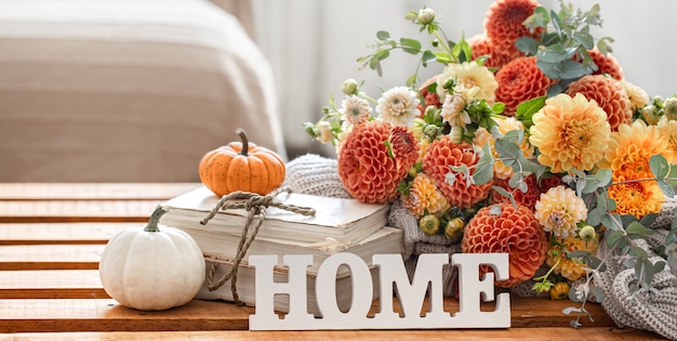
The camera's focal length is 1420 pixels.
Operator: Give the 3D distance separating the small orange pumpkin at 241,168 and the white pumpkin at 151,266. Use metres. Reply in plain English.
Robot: They're about 0.16 m apart.
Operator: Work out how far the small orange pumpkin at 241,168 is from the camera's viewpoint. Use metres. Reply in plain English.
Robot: Roughly 1.29 m from the viewpoint.
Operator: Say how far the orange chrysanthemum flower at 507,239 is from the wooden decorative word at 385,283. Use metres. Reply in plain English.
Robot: 0.12 m
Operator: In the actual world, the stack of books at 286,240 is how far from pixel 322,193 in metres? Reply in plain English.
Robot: Around 0.14 m.
